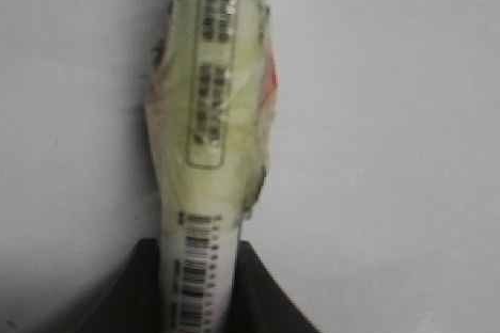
(1) Shift the hand to face the marker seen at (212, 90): how much over and up or down? Use metres. No need to be exact.
Solution: Right: 0.00m and up: 0.05m.
